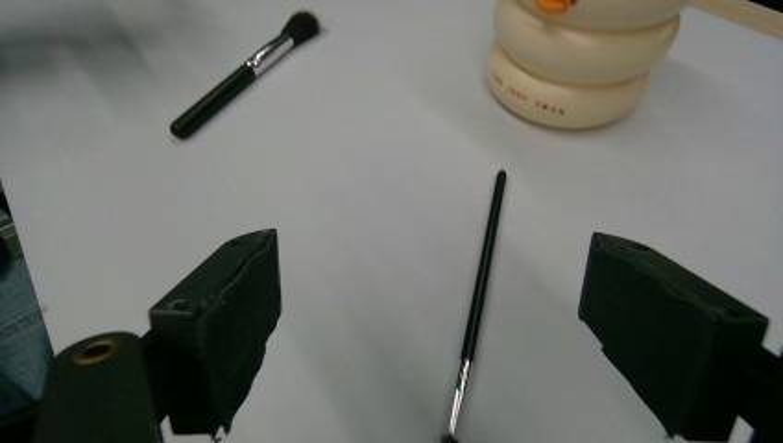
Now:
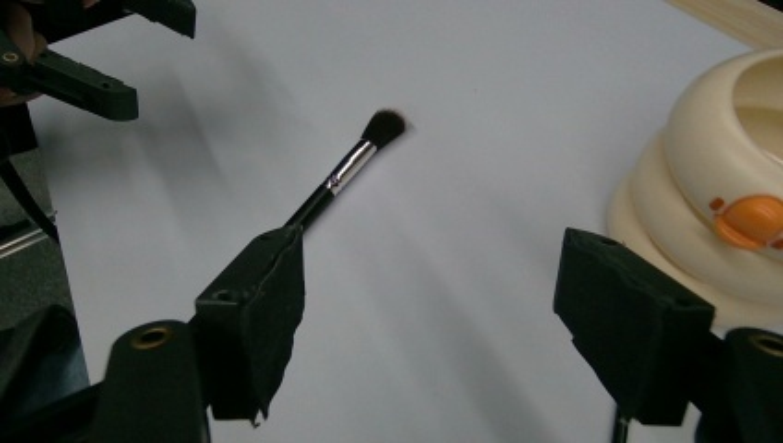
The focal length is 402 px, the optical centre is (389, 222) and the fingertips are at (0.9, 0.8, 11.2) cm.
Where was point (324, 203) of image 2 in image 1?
[245, 81]
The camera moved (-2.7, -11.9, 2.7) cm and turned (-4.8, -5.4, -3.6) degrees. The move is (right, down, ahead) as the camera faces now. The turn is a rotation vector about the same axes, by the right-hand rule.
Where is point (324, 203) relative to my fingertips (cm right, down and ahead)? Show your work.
In image 1: (245, 81)
Lens distortion: small
Corrected for the turn = (245, 81) rotated by (4.8, 5.4, 3.6) degrees = (292, 39)
Shift in y = 39 − 203 = -164 px
Pixels from centre = 39 − 222 = -183 px
Depth = (focal length × move down − pixels from centre × move ahead) ÷ shift = (402 × (-11.9) − (-183) × 2.7) ÷ (-164) = (-4783.8 − (-494.1)) ÷ (-164) = -4289.7 ÷ (-164) = 26.2 cm
Right of the camera = (x − centre x) × depth ÷ focal length = (324 − 389) × 26.2 ÷ 402 = -4.2 cm
Down from the camera = (y − centre y) × depth ÷ focal length = (203 − 222) × 26.2 ÷ 402 = -1.2 cm
Offset = (right, down, depth) − fingertips = (-4.2, -1.2, 26.2) − (0.9, 0.8, 11.2) = (-5.1, -2.0, 15.0) cm
Between the fingers? no
